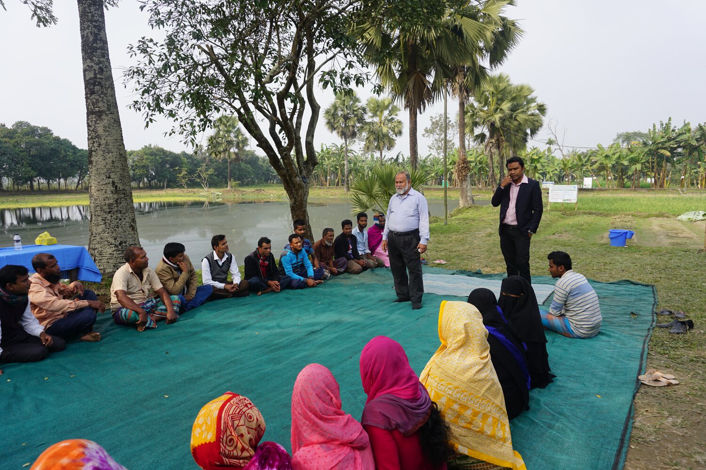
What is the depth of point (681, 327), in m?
3.842
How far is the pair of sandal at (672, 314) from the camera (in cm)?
427.7
